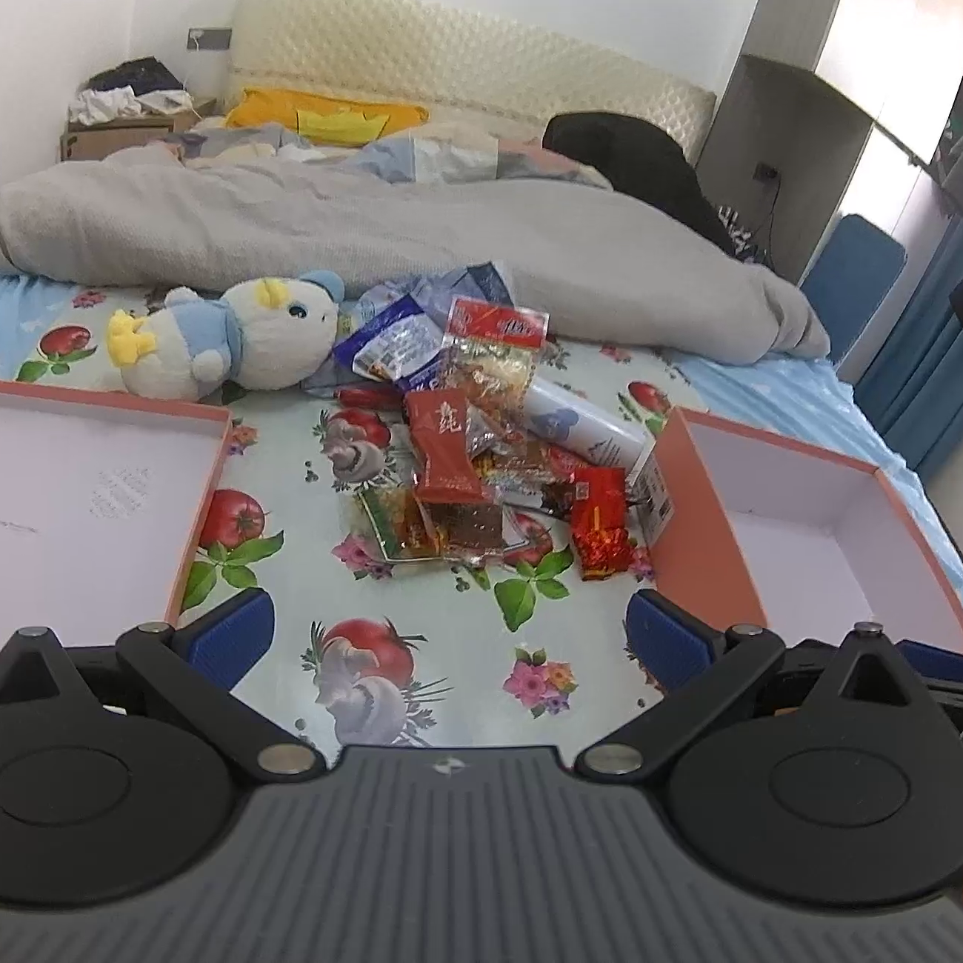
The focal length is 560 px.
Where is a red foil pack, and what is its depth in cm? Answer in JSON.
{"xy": [598, 510], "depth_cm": 49.4}
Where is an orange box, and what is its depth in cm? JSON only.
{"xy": [787, 536], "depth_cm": 59.1}
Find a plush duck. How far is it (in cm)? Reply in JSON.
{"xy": [269, 332], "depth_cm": 50.1}
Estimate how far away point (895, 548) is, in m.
0.500
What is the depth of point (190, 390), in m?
0.473
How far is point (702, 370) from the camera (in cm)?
83.5
